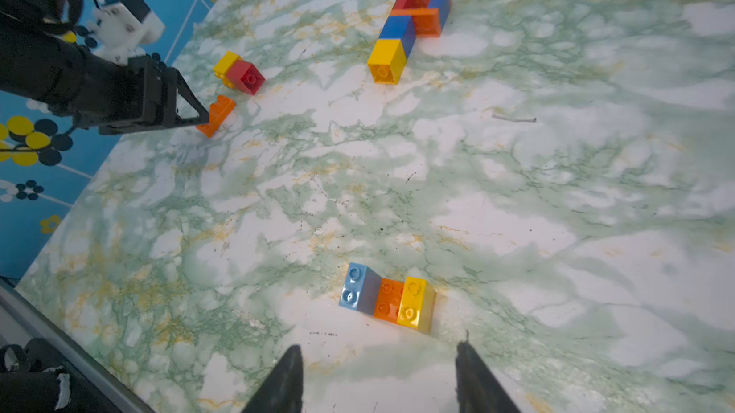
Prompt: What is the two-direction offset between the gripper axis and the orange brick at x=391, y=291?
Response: Right 1.1 cm, down 9.3 cm

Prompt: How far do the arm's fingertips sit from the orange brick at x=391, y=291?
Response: Approx. 15.7 cm

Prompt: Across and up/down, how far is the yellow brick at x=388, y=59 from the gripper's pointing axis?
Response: Right 1.3 cm, up 6.1 cm

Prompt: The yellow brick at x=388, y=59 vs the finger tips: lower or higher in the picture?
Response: Higher

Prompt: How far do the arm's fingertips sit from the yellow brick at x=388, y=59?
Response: Approx. 32.7 cm

